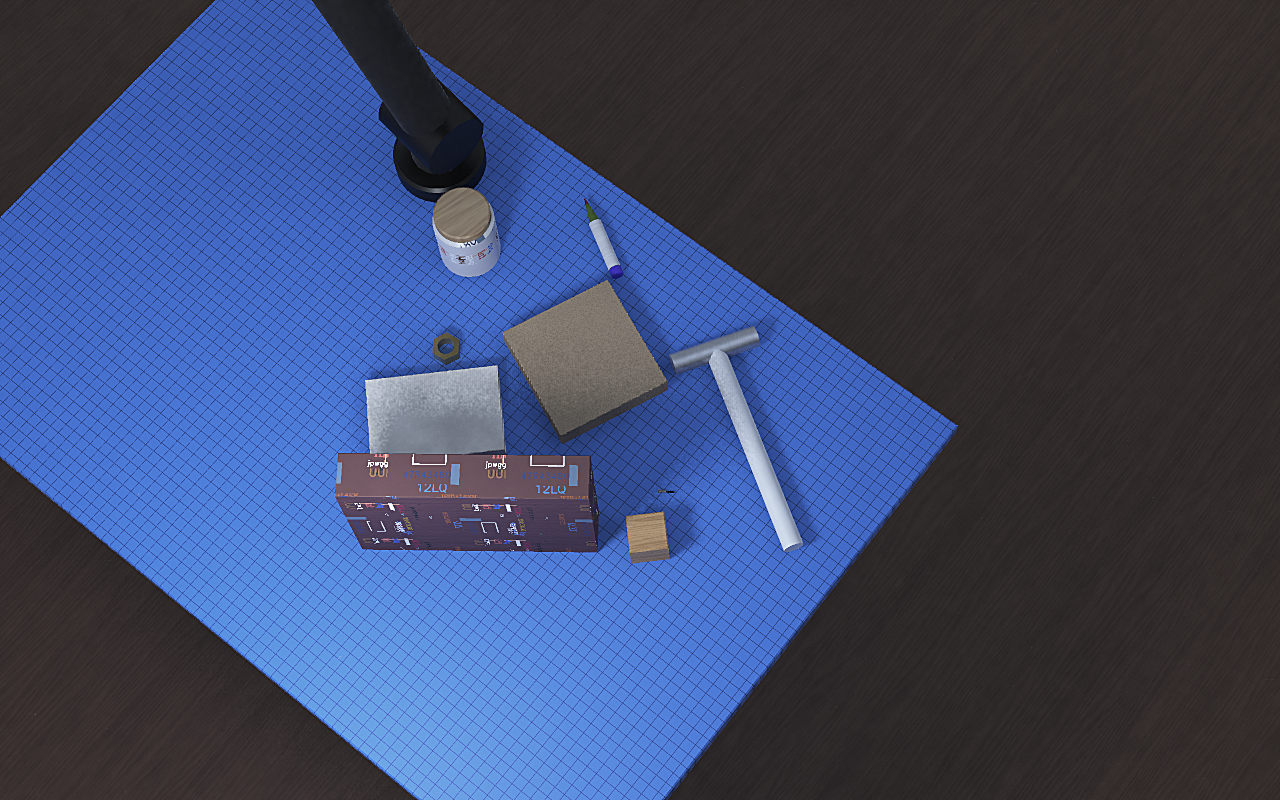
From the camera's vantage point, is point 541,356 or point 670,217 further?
point 670,217

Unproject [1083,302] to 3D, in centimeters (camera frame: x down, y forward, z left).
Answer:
(-15.4, 324.7, -69.9)

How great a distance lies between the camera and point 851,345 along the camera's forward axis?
3.23 m

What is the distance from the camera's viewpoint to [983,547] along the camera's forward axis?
310.7cm

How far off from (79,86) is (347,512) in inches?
55.82

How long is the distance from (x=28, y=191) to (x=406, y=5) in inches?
39.12

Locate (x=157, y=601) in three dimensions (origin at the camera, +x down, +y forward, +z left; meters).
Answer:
(0.304, 3.113, 0.729)

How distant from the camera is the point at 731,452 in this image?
2.50 meters

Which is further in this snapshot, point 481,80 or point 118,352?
point 481,80

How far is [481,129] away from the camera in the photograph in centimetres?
255.6

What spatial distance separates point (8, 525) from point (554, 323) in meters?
1.10

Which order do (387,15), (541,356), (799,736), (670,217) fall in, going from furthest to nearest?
(670,217) → (799,736) → (541,356) → (387,15)

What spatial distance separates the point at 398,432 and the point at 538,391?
0.18 meters

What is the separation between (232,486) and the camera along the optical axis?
98.60 inches

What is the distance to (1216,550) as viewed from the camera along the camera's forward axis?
309.4 centimetres

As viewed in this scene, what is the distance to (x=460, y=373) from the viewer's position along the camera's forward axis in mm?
2521

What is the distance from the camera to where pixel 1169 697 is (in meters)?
3.02
